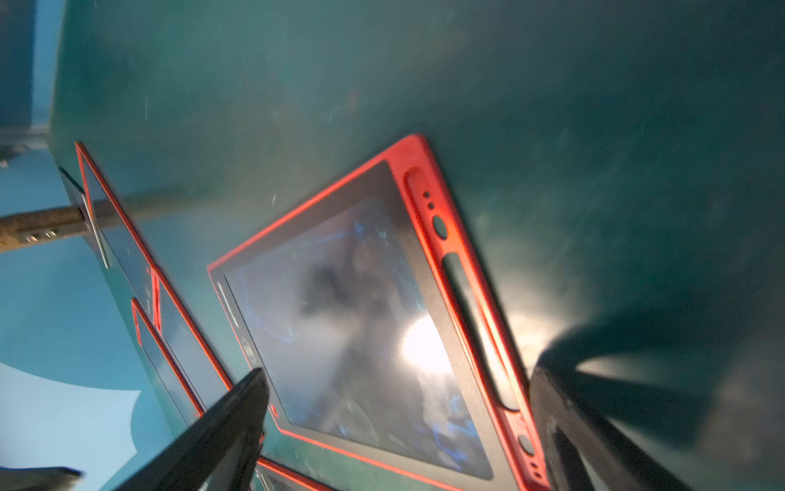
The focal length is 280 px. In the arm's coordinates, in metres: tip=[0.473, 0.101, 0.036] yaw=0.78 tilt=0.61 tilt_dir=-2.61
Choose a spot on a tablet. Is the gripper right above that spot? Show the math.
Tablet: at (350, 319)
Spot straight below the gripper: (437, 349)
Error right in the picture ≈ -0.049 m
Error up in the picture ≈ -0.005 m, after correcting for the viewing angle (in raw pixels, the point is above the landing spot)
Picture right, in the arm's axes = (cos(yaw), sin(yaw)) = (cos(0.78), sin(0.78)) = (0.711, 0.703)
Picture up, in the arm's axes = (-sin(yaw), cos(yaw)) = (-0.703, 0.711)
Move = error right * picture right + error up * picture up = -0.049 * (0.711, 0.703) + (-0.005) * (-0.703, 0.711) = (-0.031, -0.038) m
Target = tip + move = (0.473, 0.101) + (-0.031, -0.038) = (0.442, 0.063) m
Length of the move = sqrt((-0.031)^2 + (-0.038)^2) = 0.049 m
Lined up (within 0.02 m)? 0.049 >= 0.02, so no
